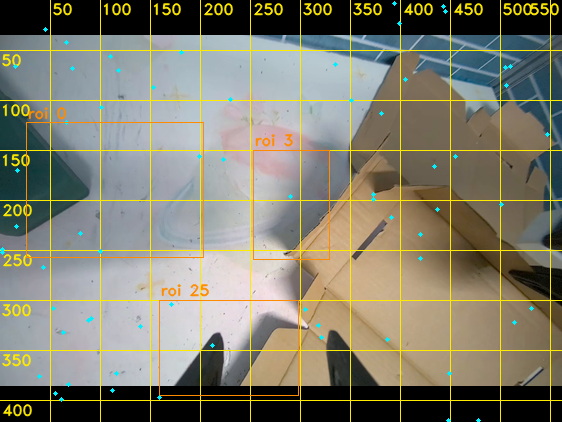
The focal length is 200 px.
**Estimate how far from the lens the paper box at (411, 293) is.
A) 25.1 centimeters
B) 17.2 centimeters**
A) 25.1 centimeters

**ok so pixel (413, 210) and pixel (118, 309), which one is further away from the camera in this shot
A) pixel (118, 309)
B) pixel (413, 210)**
B) pixel (413, 210)

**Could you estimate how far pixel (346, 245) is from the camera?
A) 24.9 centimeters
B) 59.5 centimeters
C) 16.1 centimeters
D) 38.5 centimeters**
A) 24.9 centimeters

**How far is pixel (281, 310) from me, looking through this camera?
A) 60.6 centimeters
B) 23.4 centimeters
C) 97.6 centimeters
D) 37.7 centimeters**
B) 23.4 centimeters

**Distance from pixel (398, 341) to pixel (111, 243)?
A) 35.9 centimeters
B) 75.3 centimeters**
A) 35.9 centimeters

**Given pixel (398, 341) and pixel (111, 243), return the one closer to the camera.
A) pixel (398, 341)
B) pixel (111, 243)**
B) pixel (111, 243)

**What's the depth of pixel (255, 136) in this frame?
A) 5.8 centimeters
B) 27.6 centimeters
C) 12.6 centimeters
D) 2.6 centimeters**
B) 27.6 centimeters

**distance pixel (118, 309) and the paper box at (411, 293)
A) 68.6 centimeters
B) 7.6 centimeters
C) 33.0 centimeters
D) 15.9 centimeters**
C) 33.0 centimeters

